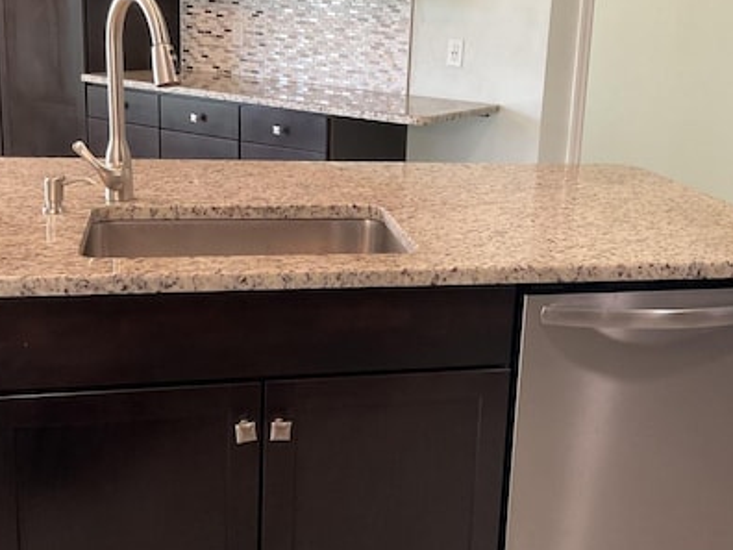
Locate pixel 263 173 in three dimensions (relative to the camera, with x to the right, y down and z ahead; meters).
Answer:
(-0.25, -0.25, 2.30)

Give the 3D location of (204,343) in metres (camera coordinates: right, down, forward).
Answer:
(-0.26, 0.11, 1.56)

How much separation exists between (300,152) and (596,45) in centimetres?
192

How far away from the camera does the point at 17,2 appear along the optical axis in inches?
181

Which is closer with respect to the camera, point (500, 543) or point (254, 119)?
point (500, 543)

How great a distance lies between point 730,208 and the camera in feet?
6.81

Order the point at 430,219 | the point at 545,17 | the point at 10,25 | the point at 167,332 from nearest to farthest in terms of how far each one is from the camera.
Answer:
the point at 167,332, the point at 430,219, the point at 545,17, the point at 10,25

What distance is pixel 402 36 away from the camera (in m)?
4.19

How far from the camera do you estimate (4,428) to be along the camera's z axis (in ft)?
5.07

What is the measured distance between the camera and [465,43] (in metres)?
3.98

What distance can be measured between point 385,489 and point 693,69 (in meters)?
3.71

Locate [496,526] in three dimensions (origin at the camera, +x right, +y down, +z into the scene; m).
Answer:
(0.24, 0.47, 1.76)

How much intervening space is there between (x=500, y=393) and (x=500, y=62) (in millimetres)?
2470

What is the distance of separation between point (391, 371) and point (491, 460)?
264 mm

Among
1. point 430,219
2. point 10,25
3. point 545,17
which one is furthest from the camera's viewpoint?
point 10,25

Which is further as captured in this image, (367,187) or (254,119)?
(254,119)

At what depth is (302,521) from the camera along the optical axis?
66.7 inches

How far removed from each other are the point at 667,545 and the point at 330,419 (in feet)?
2.42

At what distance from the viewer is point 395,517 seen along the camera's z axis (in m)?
1.72

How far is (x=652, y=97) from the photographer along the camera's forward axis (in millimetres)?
4839

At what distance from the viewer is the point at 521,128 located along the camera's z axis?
386cm

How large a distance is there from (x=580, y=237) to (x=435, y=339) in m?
0.36

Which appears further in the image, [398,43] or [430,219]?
[398,43]
